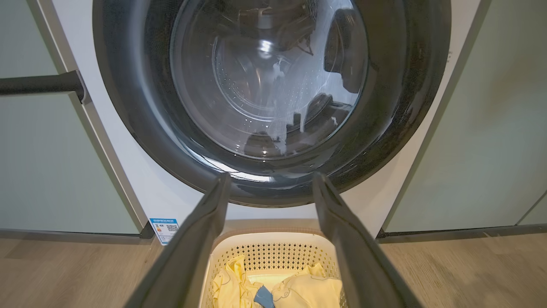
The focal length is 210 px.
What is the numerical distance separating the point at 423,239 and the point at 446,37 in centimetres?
60.3

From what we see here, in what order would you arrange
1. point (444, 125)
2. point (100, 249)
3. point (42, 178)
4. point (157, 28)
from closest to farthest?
1. point (157, 28)
2. point (444, 125)
3. point (42, 178)
4. point (100, 249)

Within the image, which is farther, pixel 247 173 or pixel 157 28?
pixel 247 173

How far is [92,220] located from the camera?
1.685 ft

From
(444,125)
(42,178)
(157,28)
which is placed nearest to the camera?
(157,28)

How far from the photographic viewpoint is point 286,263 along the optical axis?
0.52 m

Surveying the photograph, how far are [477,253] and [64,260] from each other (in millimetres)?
1211

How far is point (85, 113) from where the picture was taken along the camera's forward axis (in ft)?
1.18

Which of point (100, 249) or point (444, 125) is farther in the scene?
point (100, 249)

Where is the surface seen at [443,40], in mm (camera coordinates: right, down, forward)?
(209, -132, 246)

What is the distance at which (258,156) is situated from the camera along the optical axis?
1.294ft

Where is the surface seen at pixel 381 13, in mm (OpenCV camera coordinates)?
(137, -170, 258)

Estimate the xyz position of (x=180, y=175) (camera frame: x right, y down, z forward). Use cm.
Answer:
(-16.7, 4.9, 38.4)

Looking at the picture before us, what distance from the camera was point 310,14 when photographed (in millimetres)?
283

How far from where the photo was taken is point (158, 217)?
50.9cm

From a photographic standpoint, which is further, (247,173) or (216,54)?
(247,173)

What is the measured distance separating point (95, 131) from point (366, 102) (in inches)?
18.76

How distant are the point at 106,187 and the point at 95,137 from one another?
0.13 m

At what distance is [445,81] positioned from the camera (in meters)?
0.32

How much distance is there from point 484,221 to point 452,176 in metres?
0.26

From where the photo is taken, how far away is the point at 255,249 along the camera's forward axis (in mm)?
498

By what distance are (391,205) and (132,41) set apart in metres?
0.58

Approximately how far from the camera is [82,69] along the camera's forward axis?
31.4 cm
